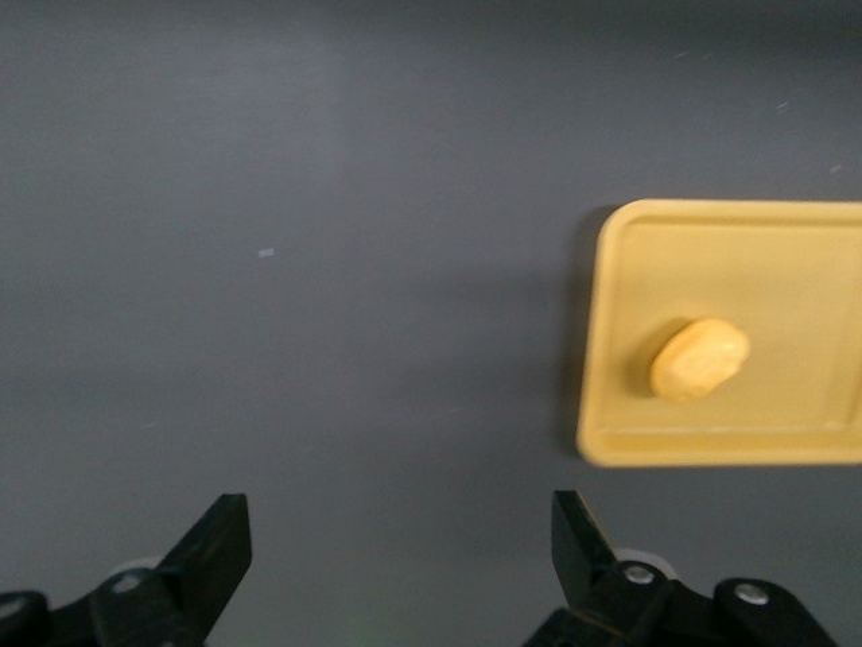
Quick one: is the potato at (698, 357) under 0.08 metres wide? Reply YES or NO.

YES

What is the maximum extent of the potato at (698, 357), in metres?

approximately 0.099 metres

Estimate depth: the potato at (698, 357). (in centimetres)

approximately 47.5 centimetres

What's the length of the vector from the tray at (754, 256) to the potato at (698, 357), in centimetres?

approximately 11.9 centimetres

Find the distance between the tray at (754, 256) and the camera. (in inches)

approximately 19.6 inches

